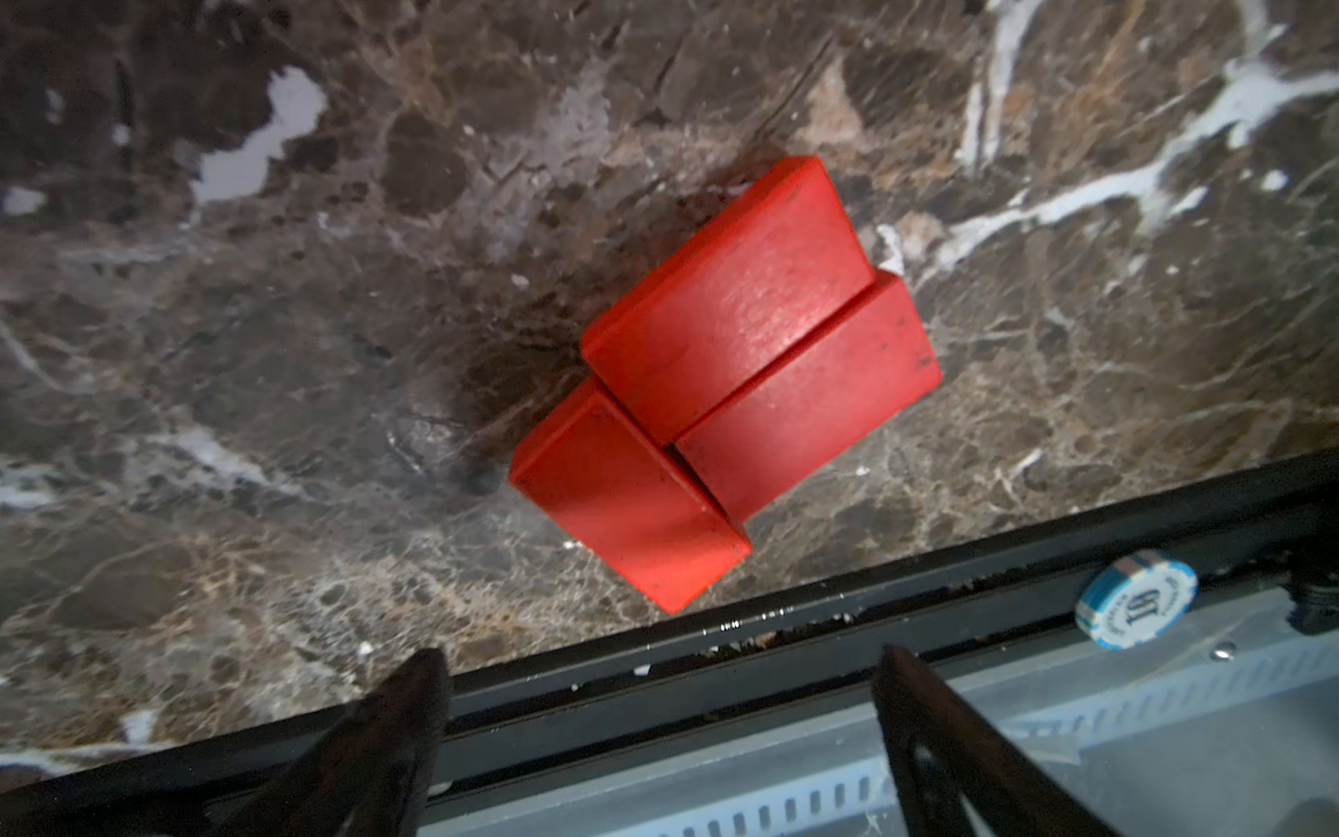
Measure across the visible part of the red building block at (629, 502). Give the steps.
Real size ~ 2.9 cm
Endpoints: (587, 545), (672, 460)
Apparent size = sqrt((672 - 587)**2 + (545 - 460)**2) = 120 px
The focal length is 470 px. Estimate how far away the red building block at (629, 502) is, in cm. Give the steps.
Distance from the camera = focal length * real size / apparent size = 470 * 2.9 / 120 = 11.4 cm
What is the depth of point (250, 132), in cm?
8.7
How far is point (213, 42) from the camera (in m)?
0.081
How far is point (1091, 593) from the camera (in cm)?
17.3
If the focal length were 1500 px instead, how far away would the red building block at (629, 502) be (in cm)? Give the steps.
Distance from the camera = focal length * real size / apparent size = 1500 * 2.9 / 120 = 36.2 cm
